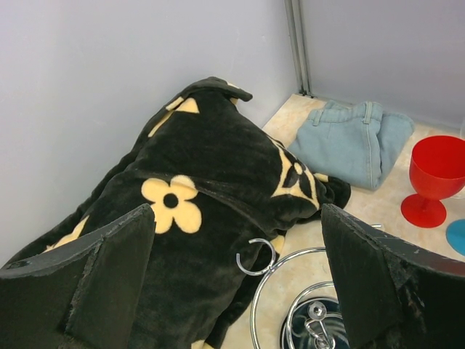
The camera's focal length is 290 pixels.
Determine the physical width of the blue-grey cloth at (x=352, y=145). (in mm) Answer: 234 millimetres
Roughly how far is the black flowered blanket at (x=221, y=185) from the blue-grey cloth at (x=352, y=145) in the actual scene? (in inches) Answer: 13.7 inches
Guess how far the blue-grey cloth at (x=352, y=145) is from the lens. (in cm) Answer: 63.5 centimetres
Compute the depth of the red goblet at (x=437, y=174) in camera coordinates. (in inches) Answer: 17.2 inches
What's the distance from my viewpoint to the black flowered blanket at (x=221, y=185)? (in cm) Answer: 45.3 centimetres
